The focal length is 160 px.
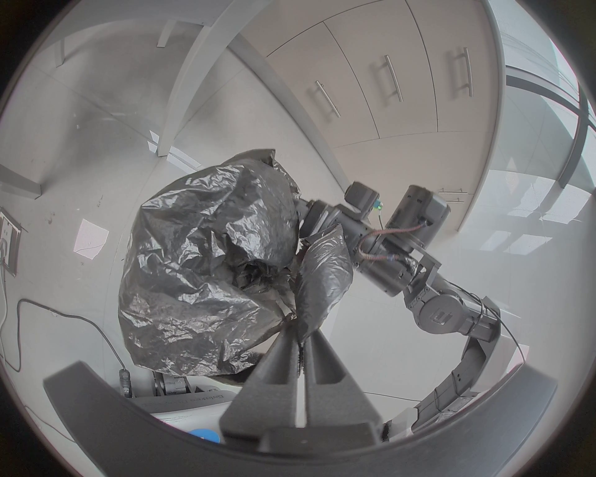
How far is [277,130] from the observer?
22.33 inches

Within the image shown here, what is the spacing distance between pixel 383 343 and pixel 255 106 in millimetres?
1399

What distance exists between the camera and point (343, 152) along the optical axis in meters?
0.664

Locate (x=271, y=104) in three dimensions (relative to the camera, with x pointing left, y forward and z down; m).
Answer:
(0.106, 0.524, -0.539)

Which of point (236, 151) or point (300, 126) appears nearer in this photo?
point (236, 151)

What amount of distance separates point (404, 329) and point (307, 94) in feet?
4.259

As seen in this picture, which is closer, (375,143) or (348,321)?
(375,143)

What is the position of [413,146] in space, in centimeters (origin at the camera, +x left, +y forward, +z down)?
(-45.0, 48.9, -35.9)

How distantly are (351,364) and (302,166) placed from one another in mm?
1242

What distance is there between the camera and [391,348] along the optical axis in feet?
2.613

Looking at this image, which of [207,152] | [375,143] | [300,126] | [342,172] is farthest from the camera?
[342,172]

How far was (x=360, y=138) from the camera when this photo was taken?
0.562 m

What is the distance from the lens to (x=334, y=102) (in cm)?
45.1

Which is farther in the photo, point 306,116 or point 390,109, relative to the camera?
point 306,116

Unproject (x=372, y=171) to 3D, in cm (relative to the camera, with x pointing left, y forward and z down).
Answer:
(-36.3, 70.9, -33.0)

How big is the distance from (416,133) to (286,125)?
1.692 feet

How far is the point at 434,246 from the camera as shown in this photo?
888 mm

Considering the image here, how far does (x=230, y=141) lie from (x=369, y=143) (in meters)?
0.527

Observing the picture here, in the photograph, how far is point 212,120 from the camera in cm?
37.3

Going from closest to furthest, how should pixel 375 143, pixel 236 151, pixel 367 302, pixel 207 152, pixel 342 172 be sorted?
pixel 207 152, pixel 236 151, pixel 375 143, pixel 342 172, pixel 367 302

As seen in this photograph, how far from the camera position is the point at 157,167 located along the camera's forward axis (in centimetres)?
28.9

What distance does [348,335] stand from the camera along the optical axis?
0.990m

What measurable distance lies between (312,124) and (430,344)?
53.26 inches
